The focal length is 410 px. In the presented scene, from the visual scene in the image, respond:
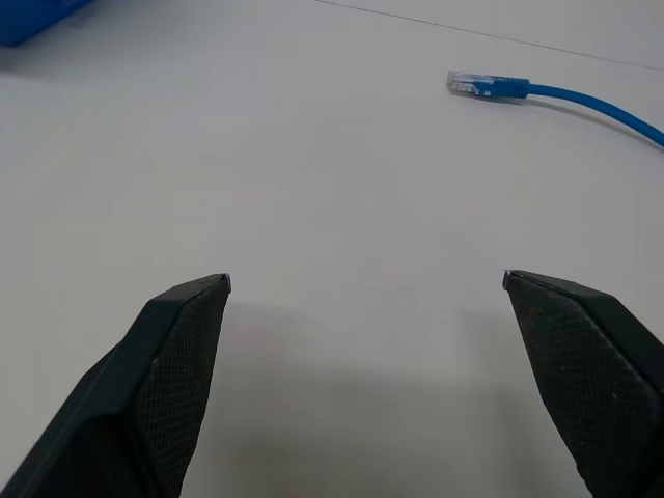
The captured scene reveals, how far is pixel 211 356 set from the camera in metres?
0.09

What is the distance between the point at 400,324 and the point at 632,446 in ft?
0.21

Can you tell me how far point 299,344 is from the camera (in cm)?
11.0

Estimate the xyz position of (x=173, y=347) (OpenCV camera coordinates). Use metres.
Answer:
(-0.025, 0.016, 0.067)

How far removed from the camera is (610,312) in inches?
2.71

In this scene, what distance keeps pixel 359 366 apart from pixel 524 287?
4.6cm

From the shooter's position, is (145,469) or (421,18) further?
(421,18)

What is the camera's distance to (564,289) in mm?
78

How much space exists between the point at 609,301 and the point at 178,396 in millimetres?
77

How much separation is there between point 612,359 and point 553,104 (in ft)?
0.62

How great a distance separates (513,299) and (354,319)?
0.04 meters

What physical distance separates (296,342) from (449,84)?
0.17 m

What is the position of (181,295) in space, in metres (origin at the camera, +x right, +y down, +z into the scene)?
(-0.028, 0.009, 0.079)

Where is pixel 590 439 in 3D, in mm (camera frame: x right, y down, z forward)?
(45, 32, 68)

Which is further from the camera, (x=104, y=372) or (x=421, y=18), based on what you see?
(x=421, y=18)

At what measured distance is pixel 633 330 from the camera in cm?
6.5

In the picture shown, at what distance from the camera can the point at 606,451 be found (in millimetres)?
65

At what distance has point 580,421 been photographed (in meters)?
0.07

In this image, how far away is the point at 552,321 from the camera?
8.0 centimetres

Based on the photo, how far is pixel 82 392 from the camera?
0.06 m
